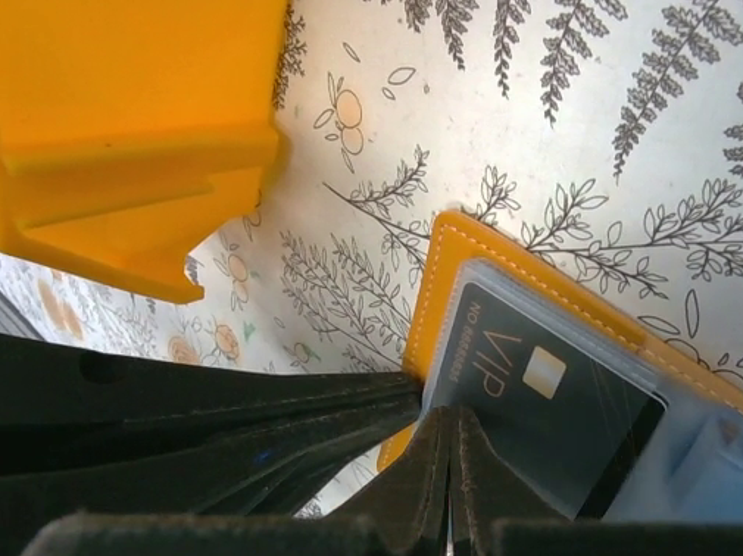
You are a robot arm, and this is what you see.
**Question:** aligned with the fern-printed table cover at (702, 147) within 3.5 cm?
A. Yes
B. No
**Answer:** B

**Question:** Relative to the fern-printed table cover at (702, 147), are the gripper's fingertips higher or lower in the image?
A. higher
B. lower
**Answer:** B

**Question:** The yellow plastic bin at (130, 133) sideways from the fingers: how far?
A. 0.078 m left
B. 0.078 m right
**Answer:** A

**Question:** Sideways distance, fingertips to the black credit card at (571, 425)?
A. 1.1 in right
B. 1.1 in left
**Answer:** A

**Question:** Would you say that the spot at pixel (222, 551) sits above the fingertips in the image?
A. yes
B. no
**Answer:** B

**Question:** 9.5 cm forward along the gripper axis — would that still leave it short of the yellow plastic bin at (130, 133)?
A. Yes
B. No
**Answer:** B

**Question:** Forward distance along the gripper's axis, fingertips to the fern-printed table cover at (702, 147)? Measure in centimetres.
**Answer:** 1.0 cm

